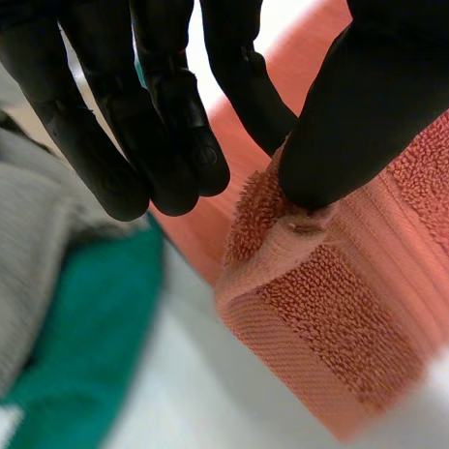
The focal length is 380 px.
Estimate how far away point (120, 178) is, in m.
0.116
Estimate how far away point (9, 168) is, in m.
0.252
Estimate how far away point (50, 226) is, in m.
0.222
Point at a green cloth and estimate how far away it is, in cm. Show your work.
Pixel: (80, 371)
Edge pixels: (47, 316), (138, 361)
Apparent span = √((138 - 47)² + (361 - 316)²) = 102 px
Physical span ≈ 6.2 cm
Distance from the camera = focal length · physical span / apparent span = 380 · 6.2 / 102 = 23.1 cm
